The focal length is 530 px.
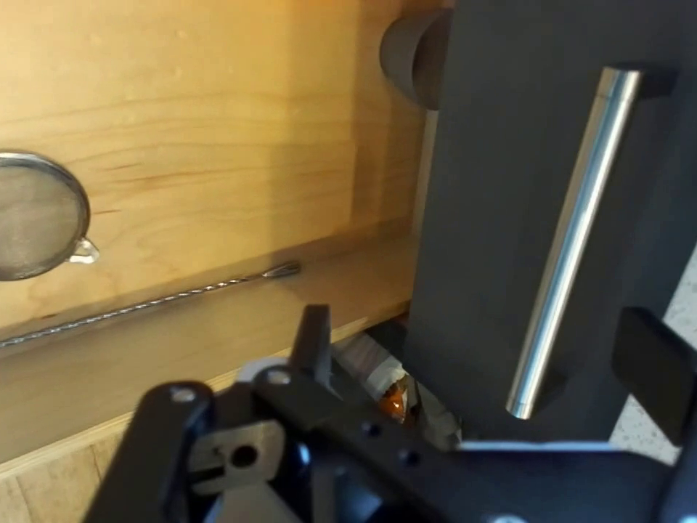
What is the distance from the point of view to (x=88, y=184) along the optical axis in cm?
32.1

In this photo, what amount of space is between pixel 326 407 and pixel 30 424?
0.27m

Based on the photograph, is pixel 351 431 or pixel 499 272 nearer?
pixel 351 431

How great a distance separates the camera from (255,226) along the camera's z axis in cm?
40.6

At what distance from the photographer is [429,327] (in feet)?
1.20

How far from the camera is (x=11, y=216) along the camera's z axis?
0.30m

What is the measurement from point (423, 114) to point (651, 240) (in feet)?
0.90

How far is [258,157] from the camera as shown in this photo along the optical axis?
0.38 m

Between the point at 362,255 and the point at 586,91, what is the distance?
0.902ft

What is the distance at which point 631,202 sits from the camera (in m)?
0.22

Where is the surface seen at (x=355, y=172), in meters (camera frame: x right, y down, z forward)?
(0.006, -0.074, 0.441)

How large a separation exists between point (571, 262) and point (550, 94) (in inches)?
3.14

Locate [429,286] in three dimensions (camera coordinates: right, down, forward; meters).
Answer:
(0.054, 0.017, 0.353)

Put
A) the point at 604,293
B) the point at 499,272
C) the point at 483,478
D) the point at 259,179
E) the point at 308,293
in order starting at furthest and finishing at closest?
1. the point at 308,293
2. the point at 259,179
3. the point at 499,272
4. the point at 604,293
5. the point at 483,478

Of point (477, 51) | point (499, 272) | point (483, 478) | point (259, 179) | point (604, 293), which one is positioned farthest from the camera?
point (259, 179)

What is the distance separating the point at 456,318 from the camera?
339 mm

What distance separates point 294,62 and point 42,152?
0.17 meters

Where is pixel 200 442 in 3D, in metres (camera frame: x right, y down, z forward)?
(-0.027, 0.033, 0.099)

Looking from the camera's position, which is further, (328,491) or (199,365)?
(199,365)

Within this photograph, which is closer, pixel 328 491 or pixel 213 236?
pixel 328 491

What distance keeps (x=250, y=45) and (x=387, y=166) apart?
0.16 m

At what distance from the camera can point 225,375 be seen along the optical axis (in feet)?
1.11

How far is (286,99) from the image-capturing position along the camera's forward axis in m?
0.37
